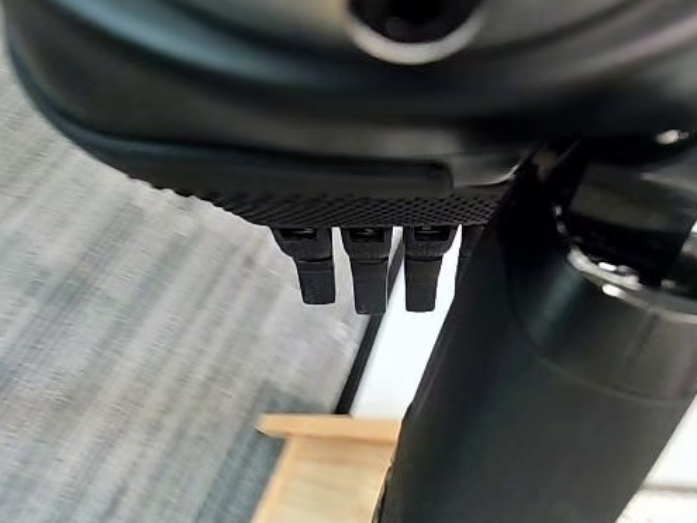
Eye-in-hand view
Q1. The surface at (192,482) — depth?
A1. approx. 22.3 inches

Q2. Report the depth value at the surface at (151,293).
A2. approx. 23.3 inches

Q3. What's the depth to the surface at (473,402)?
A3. approx. 2.4 inches

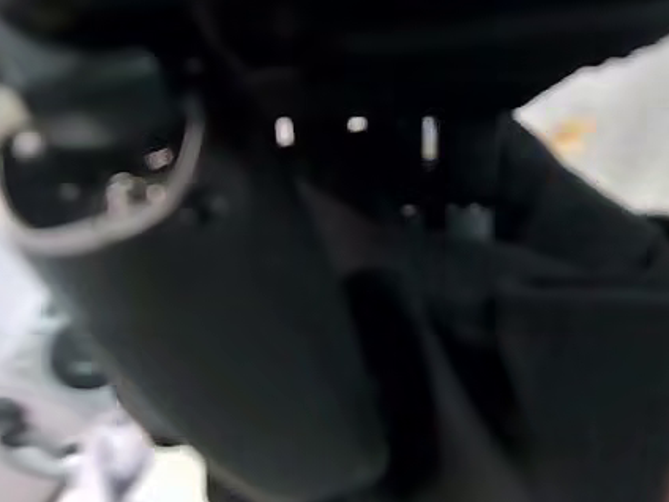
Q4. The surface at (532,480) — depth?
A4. approx. 2.8 inches

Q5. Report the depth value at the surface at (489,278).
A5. approx. 3.0 inches

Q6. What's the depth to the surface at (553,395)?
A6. approx. 2.7 inches

